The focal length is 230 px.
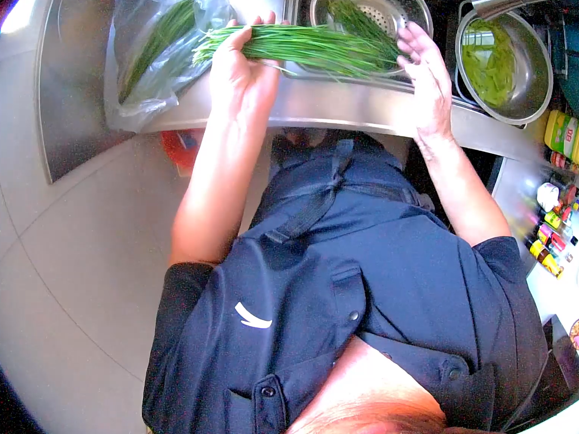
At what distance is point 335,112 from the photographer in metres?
0.639

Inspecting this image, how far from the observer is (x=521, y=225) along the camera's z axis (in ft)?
2.109

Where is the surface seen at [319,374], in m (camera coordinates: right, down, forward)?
(0.019, 0.119, 0.145)

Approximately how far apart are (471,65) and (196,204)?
708mm

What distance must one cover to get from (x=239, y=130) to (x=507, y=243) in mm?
390

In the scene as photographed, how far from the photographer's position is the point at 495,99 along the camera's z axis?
39.3 cm

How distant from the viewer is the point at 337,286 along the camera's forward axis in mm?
204

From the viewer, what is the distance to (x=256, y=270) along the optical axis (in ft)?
0.699

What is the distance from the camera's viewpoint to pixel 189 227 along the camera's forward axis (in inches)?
11.29

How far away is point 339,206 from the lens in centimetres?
26.1

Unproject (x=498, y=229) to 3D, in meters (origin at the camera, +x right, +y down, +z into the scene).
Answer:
(0.318, 0.026, 0.247)

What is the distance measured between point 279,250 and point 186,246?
0.492 ft

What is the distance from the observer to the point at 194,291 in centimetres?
21.9

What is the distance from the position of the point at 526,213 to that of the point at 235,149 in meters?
1.154

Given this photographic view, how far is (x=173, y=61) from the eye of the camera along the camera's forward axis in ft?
1.021

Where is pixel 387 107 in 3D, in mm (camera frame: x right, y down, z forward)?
(261, -296, 535)

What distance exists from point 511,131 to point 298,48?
2.097 feet
